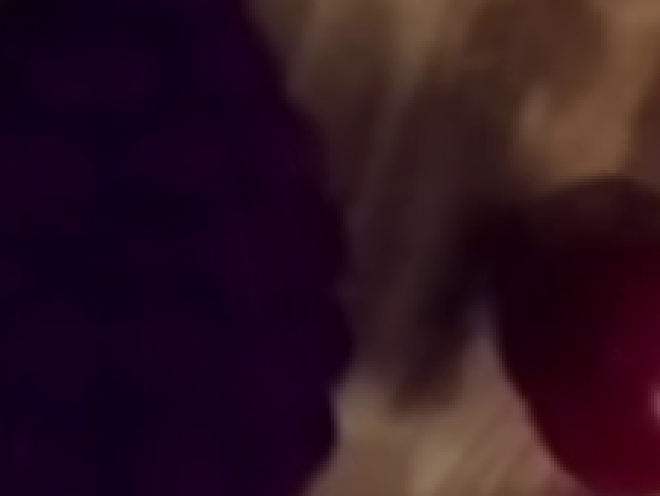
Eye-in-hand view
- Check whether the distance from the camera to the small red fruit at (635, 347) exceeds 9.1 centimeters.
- yes
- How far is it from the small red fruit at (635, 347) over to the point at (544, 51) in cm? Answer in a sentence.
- The point at (544, 51) lies at a distance from the small red fruit at (635, 347) of about 5.3 centimeters.
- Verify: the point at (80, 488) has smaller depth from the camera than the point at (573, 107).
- yes
